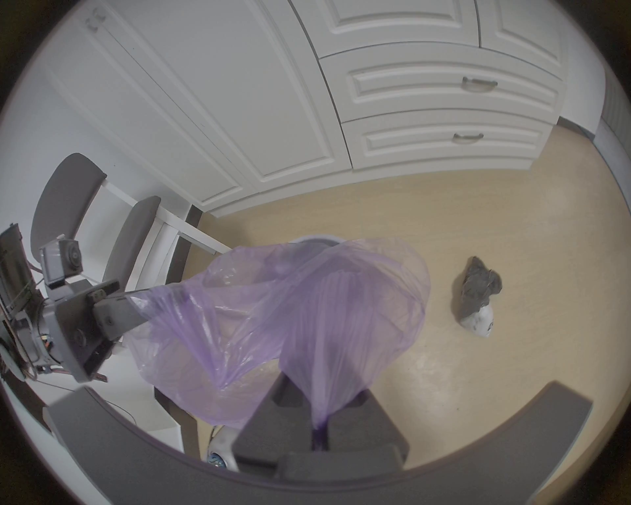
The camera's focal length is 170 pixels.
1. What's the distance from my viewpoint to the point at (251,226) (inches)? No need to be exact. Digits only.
30
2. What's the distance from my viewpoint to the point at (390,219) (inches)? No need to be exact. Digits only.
21
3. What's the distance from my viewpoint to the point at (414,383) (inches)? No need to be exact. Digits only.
13
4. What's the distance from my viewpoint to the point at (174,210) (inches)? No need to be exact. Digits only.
32
